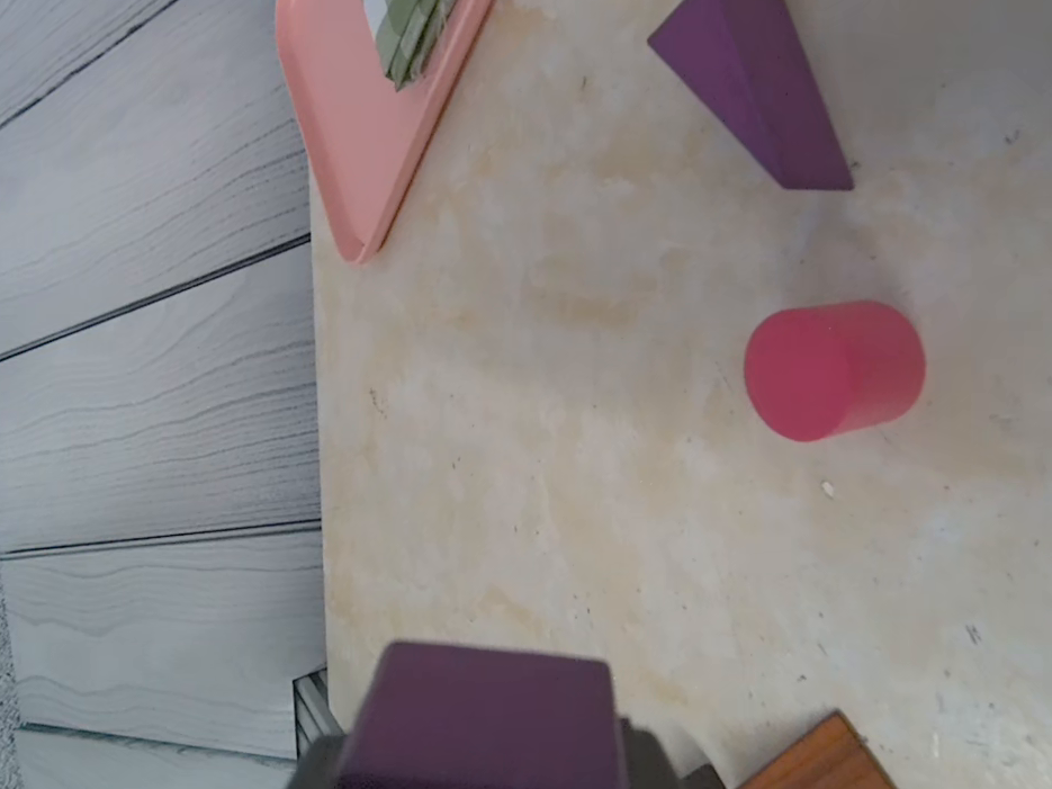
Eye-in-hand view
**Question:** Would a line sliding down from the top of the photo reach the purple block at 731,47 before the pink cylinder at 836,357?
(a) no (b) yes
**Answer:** b

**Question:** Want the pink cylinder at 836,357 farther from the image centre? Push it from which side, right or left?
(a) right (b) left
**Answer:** b

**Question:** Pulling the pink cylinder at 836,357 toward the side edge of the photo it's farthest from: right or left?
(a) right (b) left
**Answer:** b

